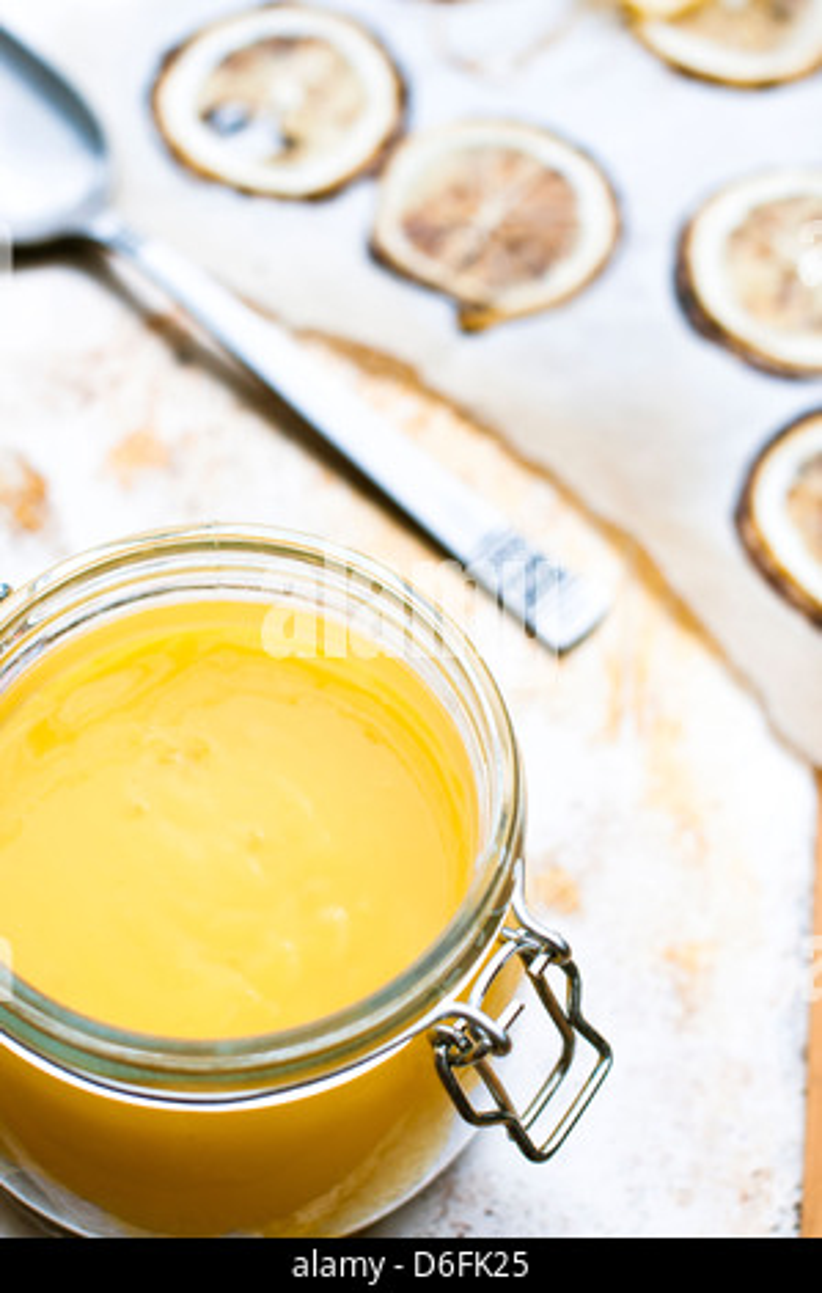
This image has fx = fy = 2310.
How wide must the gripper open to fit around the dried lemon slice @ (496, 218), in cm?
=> 5.0 cm
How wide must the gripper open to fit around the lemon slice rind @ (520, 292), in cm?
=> 5.0 cm
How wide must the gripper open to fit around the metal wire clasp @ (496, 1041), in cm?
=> 2.6 cm
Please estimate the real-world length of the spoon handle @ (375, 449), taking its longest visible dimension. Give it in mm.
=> 123 mm
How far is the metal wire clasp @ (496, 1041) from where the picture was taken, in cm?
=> 33.3 cm
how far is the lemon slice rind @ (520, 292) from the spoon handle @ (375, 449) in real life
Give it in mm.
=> 53 mm
